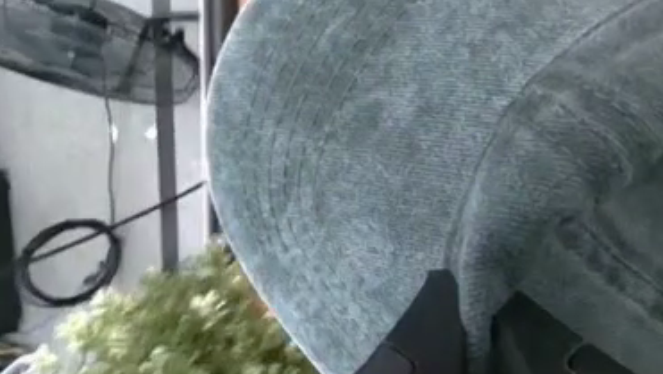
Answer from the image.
Q: Can you estimate how far the spot at pixel (469,119) is from the spot at pixel (113,142)?
A: 395 cm B: 834 cm C: 187 cm D: 88 cm
A: C: 187 cm
Q: Which is closer to where the photo was taken from, the spot at pixel (436,169) or the spot at pixel (113,142)?
A: the spot at pixel (113,142) B: the spot at pixel (436,169)
A: B: the spot at pixel (436,169)
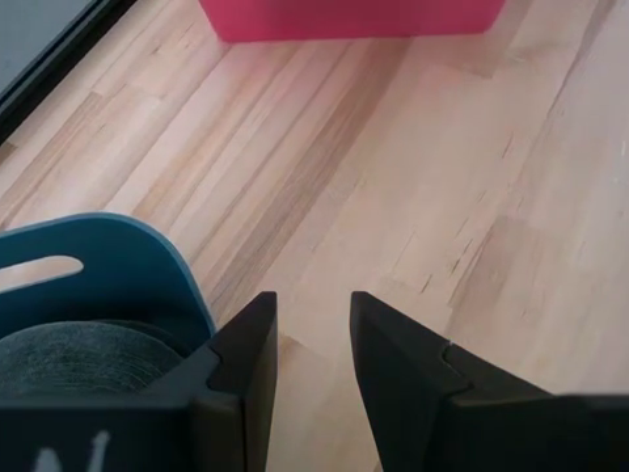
Q: Can you estimate how far the spot at pixel (7,245) is from the spot at pixel (231,126)?
A: 13 cm B: 20 cm C: 9 cm
A: B: 20 cm
Q: Which is closer to where the photo was taken from, the spot at pixel (388,407) or the spot at pixel (507,262)?
A: the spot at pixel (507,262) B: the spot at pixel (388,407)
A: B: the spot at pixel (388,407)
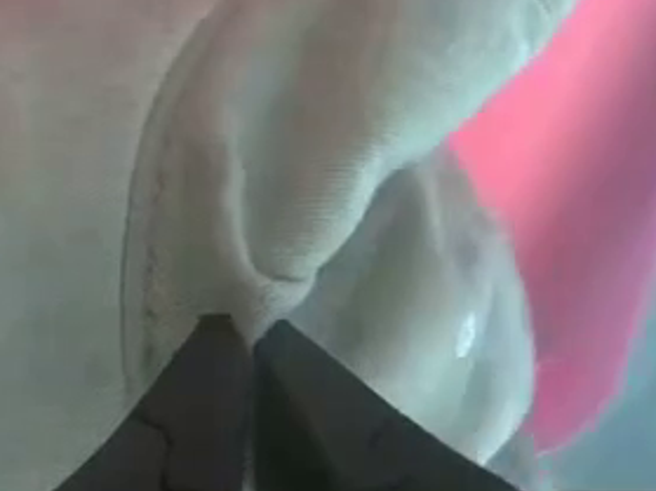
Q: Can you estimate how far the spot at pixel (313,440) is from the spot at pixel (375,165)?
A: 3 cm B: 11 cm C: 6 cm D: 2 cm
A: C: 6 cm
Q: Which is closer to where the photo was taken from, the spot at pixel (313,440) or the spot at pixel (241,205)?
A: the spot at pixel (313,440) B: the spot at pixel (241,205)
A: A: the spot at pixel (313,440)
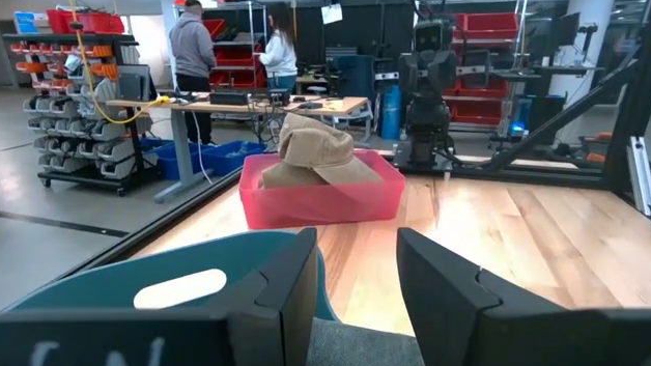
Q: Can you estimate how far the table located at (232,106) is from the grey hat located at (357,349)?
A: 247 cm B: 159 cm C: 103 cm D: 384 cm
A: A: 247 cm
Q: Which is closer to where the photo was taken from, the table located at (232,106) or the grey hat located at (357,349)?
A: the table B: the grey hat
A: B: the grey hat
